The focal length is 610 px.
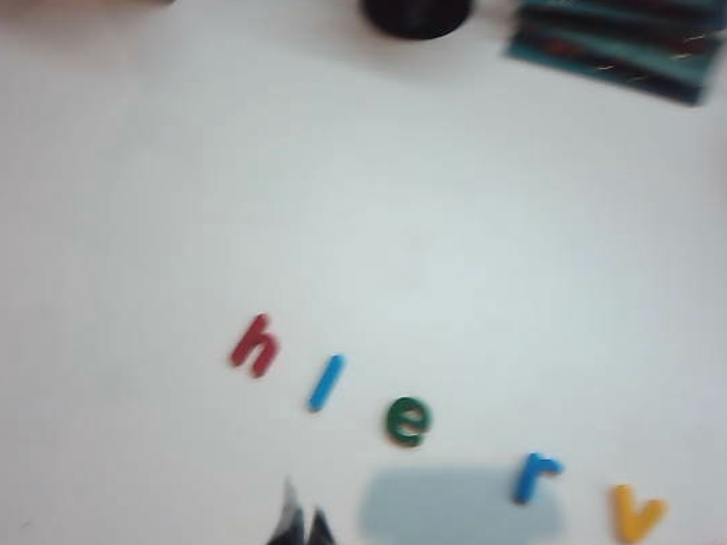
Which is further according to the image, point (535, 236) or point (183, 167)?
point (183, 167)

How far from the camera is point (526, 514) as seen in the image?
279 millimetres

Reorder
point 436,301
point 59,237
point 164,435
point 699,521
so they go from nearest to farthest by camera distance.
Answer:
1. point 699,521
2. point 164,435
3. point 436,301
4. point 59,237

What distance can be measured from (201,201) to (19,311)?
122 mm

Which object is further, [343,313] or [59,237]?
[59,237]

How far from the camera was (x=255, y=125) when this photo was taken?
0.415 m

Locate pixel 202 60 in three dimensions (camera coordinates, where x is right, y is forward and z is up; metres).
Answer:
(-0.116, 0.451, 0.153)

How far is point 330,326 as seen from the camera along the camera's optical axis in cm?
33.5

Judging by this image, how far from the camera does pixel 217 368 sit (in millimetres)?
329

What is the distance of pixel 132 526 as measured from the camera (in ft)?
0.957

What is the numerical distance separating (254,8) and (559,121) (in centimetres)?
24.6

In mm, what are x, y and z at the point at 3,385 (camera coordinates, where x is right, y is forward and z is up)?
(-195, 335, -62)

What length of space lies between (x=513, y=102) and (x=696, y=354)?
192mm

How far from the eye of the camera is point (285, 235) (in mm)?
368

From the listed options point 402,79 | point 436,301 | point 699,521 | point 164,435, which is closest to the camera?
point 699,521

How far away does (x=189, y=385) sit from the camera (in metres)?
0.325

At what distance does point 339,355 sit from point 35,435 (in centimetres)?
16.2

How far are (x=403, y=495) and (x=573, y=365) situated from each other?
10.8cm

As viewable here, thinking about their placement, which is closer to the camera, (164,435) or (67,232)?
(164,435)

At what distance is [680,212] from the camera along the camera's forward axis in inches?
13.88

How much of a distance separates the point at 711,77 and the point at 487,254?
19.8 cm

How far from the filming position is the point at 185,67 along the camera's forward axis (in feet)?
1.475

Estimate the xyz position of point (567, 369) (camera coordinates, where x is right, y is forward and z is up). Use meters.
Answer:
(0.103, 0.311, -0.049)
